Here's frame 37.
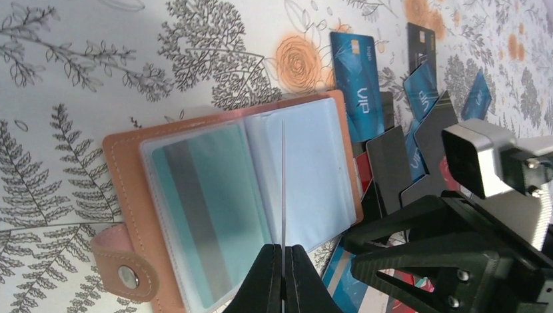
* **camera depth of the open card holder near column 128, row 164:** 5.2 inches
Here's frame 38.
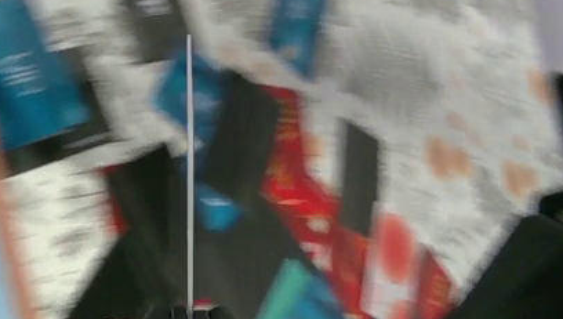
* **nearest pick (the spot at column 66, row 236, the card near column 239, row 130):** The spot at column 66, row 236
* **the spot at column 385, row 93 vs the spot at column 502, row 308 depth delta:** 12.6 inches
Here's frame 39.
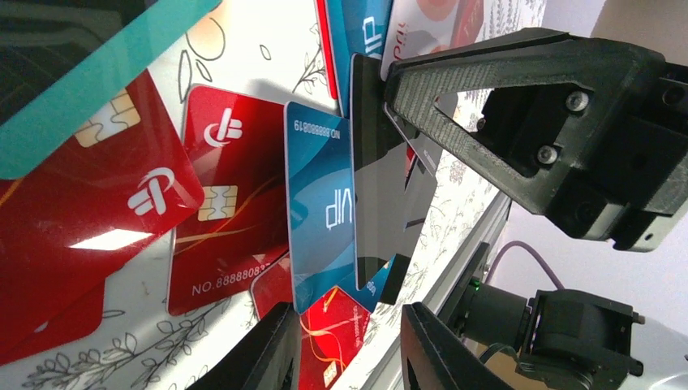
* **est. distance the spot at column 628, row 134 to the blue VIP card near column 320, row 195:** 4.4 inches
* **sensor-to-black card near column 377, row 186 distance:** 5.8 inches
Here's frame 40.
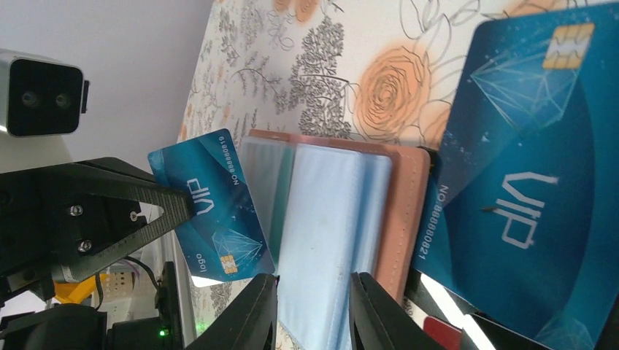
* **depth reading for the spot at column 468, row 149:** 3.9 inches
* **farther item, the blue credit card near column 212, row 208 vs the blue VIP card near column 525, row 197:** The blue credit card
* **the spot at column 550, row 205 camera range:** 3.1 inches
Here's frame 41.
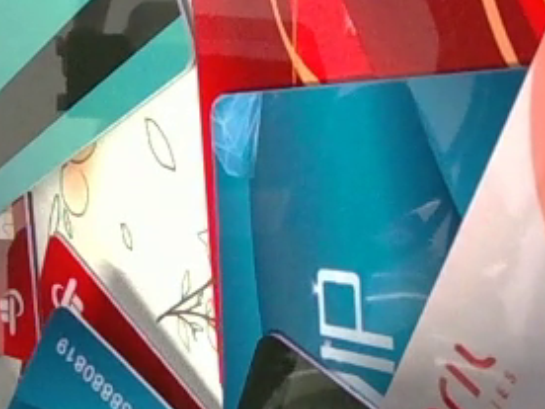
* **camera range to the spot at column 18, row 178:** 6.2 inches
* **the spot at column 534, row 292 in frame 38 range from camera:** 8.2 inches
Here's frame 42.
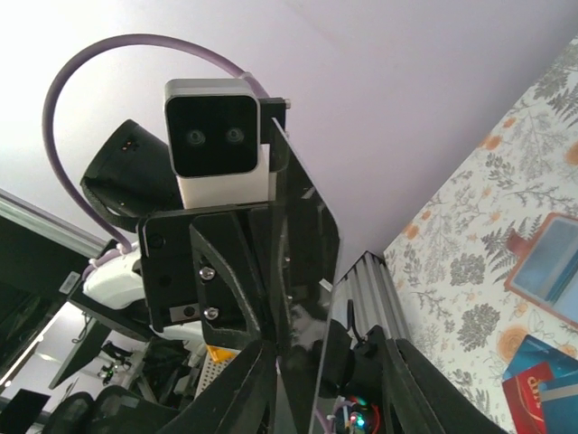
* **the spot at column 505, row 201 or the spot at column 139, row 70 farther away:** The spot at column 139, row 70
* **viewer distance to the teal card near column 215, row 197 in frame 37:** 6.0 inches
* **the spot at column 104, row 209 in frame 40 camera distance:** 7.4 inches
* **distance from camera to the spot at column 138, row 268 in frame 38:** 12.0 inches
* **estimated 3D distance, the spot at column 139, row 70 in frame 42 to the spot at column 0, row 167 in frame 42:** 12.9 inches
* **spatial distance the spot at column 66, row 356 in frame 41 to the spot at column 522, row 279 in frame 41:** 3.4 inches
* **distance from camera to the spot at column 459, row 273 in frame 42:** 20.6 inches
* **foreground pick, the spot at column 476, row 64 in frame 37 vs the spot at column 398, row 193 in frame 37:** The spot at column 398, row 193 in frame 37
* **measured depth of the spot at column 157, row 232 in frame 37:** 5.4 inches
